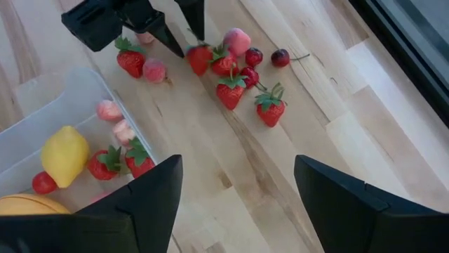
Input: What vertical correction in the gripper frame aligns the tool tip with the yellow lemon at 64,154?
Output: 0.053 metres down.
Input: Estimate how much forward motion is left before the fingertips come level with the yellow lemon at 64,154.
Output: 0.108 metres forward.
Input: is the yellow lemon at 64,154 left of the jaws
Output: Yes
